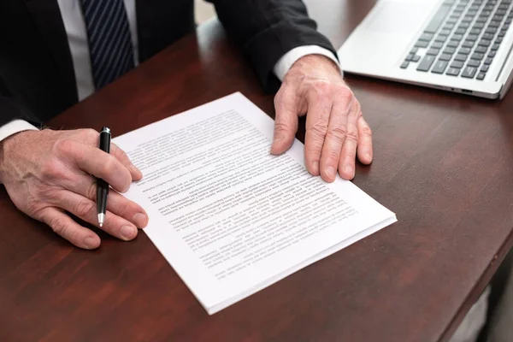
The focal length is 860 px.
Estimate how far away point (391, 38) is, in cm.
106.0
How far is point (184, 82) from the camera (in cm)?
103.0
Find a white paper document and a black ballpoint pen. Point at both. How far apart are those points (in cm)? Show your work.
White paper document: at (239, 201), depth: about 83.8 cm
Black ballpoint pen: at (102, 182), depth: about 83.4 cm
Gap across the image: about 13.5 cm
Depth gap = 83.8 - 83.4 = 0.4 cm
Total distance = sqrt(gap across the image^2 + depth gap^2) = sqrt(13.5^2 + 0.4^2) = 13.5 cm
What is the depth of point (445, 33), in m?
1.041
